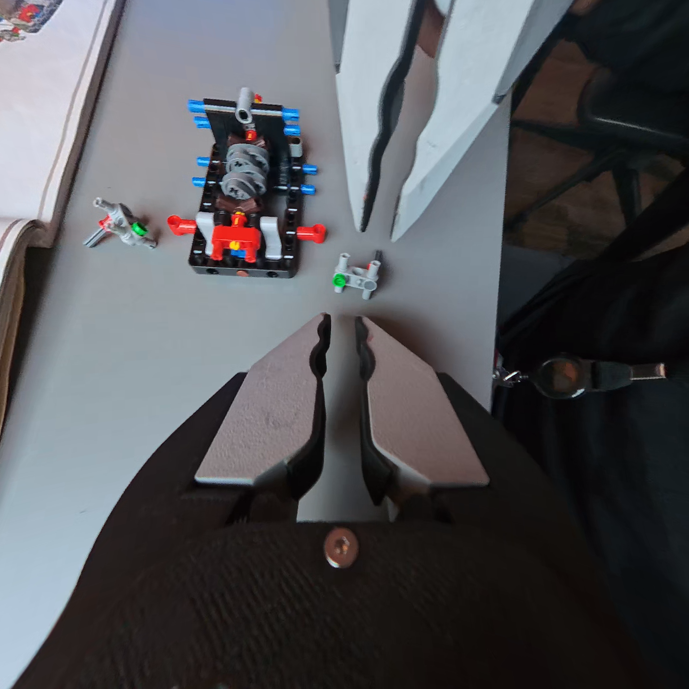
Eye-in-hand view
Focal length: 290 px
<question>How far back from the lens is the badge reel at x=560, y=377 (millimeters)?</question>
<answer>186</answer>
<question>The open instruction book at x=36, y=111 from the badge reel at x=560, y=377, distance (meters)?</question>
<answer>0.366</answer>
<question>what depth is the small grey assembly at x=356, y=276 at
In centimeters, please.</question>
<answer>15.5</answer>
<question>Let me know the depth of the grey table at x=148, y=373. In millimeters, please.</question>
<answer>148</answer>
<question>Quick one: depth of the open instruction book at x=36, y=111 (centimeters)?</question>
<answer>17.9</answer>
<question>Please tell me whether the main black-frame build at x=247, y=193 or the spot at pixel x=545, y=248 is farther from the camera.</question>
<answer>spot at pixel x=545, y=248</answer>
